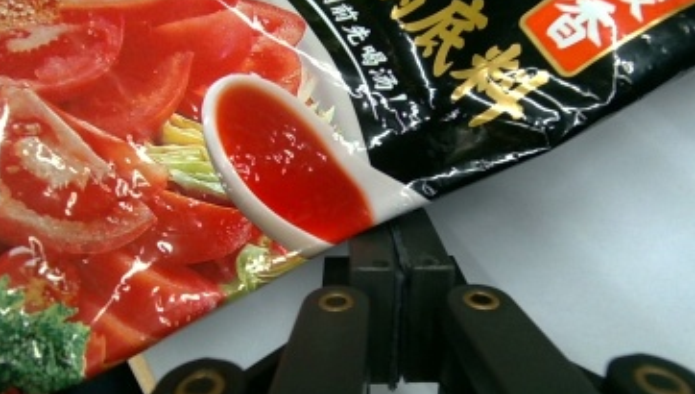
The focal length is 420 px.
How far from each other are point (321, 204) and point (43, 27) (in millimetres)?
76

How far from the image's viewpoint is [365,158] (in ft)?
0.281

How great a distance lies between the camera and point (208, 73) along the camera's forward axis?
0.090 metres

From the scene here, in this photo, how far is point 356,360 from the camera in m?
0.057

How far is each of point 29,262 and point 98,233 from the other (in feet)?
0.047

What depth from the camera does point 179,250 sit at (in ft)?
0.276

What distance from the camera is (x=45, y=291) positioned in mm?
81

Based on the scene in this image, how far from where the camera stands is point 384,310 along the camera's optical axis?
78 mm

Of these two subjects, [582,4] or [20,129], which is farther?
[582,4]

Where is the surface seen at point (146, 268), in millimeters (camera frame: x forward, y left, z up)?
(83, 40, -14)

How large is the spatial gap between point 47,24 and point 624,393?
131mm

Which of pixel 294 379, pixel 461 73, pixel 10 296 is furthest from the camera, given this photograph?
pixel 461 73

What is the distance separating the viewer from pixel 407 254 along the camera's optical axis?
82 mm

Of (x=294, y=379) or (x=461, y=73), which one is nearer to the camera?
(x=294, y=379)

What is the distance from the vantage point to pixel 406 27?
0.090m

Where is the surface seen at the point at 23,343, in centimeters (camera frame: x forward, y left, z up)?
(9.1, 7.1, -3.2)

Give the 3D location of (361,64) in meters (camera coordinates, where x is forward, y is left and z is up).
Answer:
(0.088, -0.003, 0.028)

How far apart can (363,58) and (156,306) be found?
6.6cm

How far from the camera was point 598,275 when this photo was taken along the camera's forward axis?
141mm

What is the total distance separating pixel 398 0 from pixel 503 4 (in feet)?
0.123

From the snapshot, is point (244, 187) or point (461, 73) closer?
point (244, 187)

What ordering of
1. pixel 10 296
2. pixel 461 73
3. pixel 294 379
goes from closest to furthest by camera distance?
pixel 294 379
pixel 10 296
pixel 461 73

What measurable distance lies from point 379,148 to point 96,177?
0.058 meters
